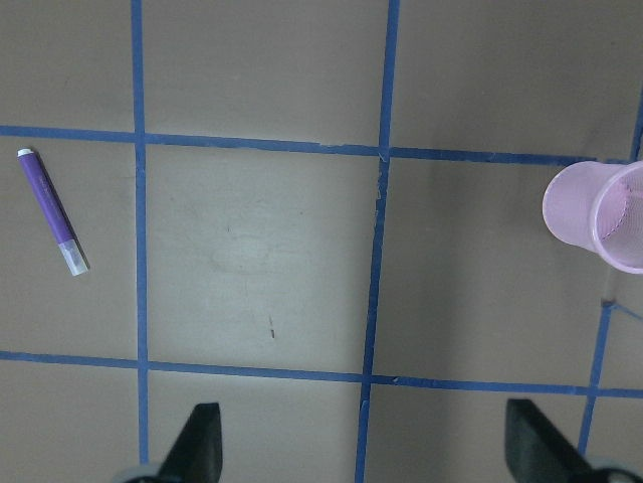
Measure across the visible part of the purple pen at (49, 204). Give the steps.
True span: about 13.4 cm
Opposite edges: (23, 148), (81, 272)
Span in the image = sqrt((81 - 23)^2 + (272 - 148)^2) = 137 px
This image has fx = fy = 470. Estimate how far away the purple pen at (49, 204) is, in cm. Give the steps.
Depth = focal length * true span / span in the image = 470 * 13.4 / 137 = 46.0 cm
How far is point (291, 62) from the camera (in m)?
0.442
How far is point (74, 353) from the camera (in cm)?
50.3
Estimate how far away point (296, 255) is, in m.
0.476
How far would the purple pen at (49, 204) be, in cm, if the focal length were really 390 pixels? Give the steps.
Depth = focal length * true span / span in the image = 390 * 13.4 / 137 = 38.1 cm
